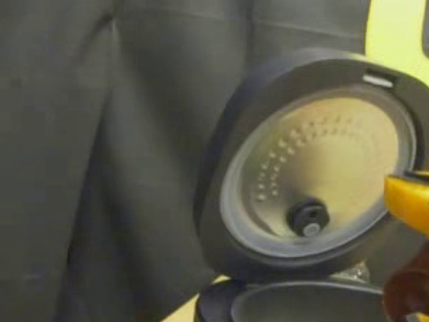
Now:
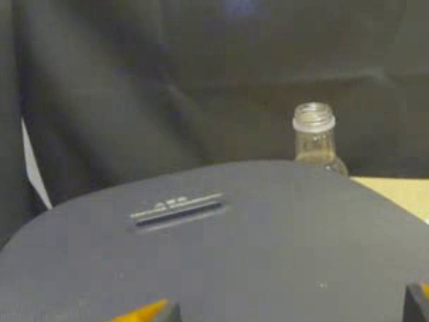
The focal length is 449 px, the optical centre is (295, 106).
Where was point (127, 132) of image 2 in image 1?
[165, 220]
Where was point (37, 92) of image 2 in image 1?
[96, 166]
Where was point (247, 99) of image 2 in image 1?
hidden
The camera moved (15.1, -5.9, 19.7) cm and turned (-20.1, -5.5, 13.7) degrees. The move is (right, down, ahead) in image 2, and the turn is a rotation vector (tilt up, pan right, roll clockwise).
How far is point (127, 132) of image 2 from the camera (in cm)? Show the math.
Match in image 1: (165, 220)
Lens distortion: too large to triangulate
Depth ≈ 78.0 cm
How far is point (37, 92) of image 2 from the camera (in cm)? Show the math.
Match in image 1: (96, 166)
Lens distortion: too large to triangulate
Depth ≈ 74.1 cm
